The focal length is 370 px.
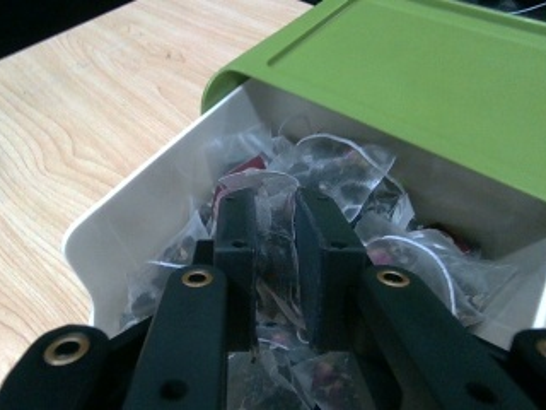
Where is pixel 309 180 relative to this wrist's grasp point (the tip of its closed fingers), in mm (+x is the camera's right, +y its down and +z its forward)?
(17, -17, 45)

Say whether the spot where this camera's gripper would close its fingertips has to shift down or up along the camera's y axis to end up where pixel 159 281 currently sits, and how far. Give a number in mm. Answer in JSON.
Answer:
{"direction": "down", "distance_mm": 24}

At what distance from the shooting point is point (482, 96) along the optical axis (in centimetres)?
15.6

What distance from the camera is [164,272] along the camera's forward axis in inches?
5.76

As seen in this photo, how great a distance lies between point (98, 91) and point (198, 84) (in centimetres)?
10.1

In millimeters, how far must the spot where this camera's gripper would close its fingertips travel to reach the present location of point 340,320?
40

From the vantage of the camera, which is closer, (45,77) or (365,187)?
(365,187)

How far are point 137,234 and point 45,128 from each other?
0.785ft

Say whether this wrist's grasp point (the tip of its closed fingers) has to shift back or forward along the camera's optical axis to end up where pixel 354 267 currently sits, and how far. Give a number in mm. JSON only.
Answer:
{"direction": "back", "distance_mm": 34}

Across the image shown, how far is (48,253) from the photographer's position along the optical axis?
239mm

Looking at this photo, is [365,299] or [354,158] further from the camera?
[354,158]

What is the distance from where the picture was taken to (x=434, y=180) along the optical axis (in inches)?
6.51

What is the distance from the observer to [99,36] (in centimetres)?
41.9

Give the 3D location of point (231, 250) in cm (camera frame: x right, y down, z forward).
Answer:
(-0.9, 1.0, 7.8)

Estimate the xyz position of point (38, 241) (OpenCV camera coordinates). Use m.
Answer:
(-0.164, 0.026, 0.244)

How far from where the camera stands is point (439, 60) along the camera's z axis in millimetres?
174

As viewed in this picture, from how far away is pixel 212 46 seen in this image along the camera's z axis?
0.412 meters

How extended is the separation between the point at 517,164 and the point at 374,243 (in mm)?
55

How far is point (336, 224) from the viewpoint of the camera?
8.8 cm

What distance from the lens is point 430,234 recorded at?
15.1cm

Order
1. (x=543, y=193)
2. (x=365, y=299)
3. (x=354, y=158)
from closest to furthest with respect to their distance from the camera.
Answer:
(x=365, y=299), (x=543, y=193), (x=354, y=158)

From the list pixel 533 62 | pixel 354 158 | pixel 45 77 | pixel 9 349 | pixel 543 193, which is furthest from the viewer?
pixel 45 77

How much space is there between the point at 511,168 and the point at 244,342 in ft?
0.339

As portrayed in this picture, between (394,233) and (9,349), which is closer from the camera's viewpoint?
(394,233)

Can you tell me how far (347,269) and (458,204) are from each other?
0.113 metres

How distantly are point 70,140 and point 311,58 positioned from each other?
0.784ft

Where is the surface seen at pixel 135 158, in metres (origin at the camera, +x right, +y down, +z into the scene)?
(-0.115, -0.039, 0.299)
